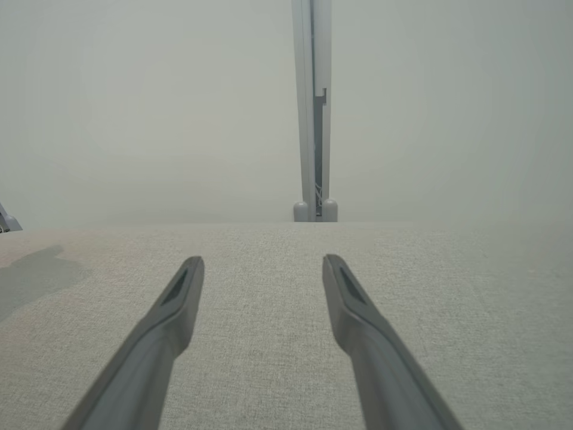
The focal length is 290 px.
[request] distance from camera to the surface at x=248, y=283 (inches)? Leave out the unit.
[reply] 12.4
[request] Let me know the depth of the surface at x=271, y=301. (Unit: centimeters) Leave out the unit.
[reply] 29.0
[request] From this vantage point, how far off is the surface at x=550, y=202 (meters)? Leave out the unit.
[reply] 0.725
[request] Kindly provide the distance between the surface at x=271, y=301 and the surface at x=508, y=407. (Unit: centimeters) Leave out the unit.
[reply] 19.0
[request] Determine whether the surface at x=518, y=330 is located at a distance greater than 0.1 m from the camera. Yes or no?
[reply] yes
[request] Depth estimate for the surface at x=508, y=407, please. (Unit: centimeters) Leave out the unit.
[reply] 20.1
